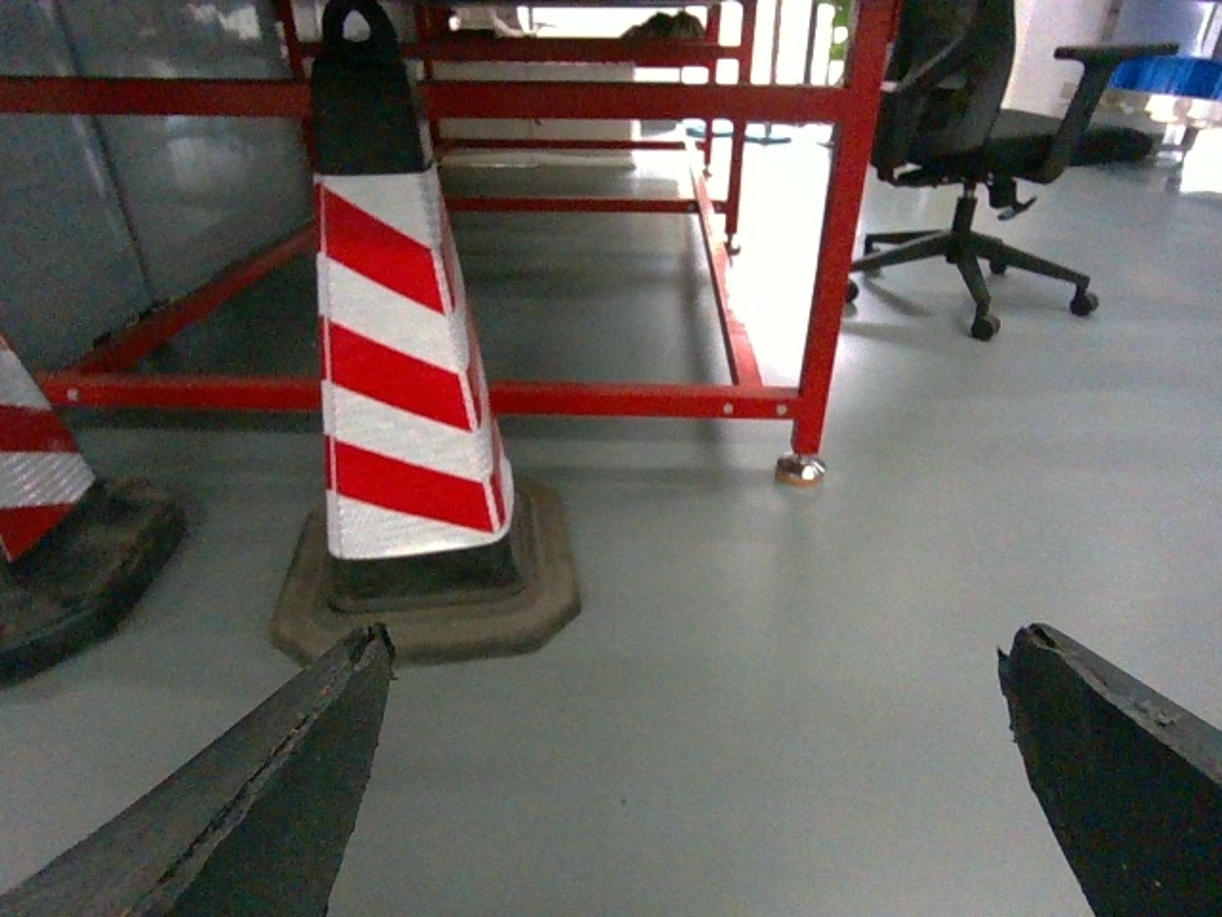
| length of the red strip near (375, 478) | 176 millimeters. |
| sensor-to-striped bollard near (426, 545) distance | 889 millimeters. |
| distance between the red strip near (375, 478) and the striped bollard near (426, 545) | 99 millimeters. |
